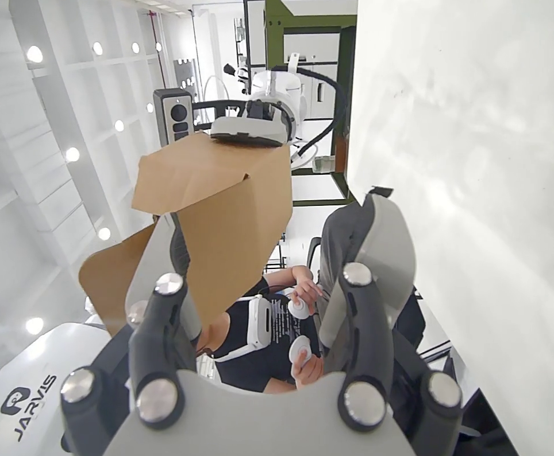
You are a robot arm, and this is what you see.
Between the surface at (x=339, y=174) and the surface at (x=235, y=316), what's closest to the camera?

The surface at (x=235, y=316)

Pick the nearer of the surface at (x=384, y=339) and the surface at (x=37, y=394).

The surface at (x=384, y=339)

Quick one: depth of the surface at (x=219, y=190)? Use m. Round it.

Approximately 0.15 m

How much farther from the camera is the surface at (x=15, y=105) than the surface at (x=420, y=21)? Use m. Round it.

Approximately 3.21 m

